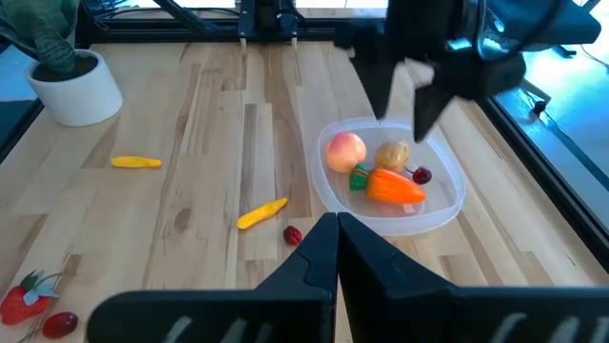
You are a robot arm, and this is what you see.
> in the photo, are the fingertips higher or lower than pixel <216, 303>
Higher
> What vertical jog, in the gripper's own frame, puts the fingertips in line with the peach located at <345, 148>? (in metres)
Down by 0.055 metres
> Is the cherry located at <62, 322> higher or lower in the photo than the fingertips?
Lower
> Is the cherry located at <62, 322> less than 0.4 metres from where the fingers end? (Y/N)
Y
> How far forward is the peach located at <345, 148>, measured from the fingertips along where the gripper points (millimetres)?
Approx. 291 millimetres
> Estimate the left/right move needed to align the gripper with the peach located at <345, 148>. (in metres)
Right by 0.036 metres
